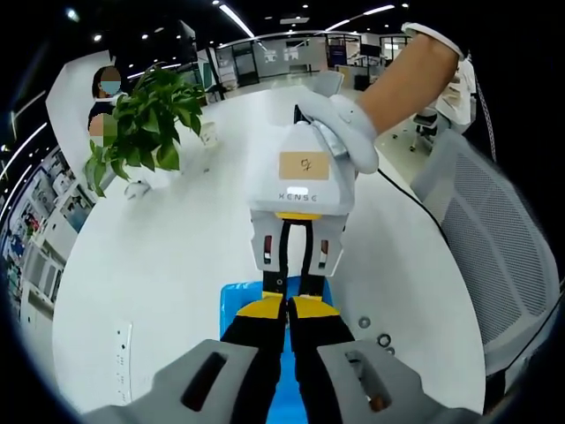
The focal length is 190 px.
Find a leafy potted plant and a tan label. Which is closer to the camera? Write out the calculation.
Leafy potted plant: pixel (142, 136), depth ≈ 30.9 cm
Tan label: pixel (297, 165), depth ≈ 9.3 cm
Depths: 9.3 < 30.9
Closer: tan label
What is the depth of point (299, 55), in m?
3.972
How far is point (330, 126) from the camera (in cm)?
9.2
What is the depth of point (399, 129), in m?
2.113
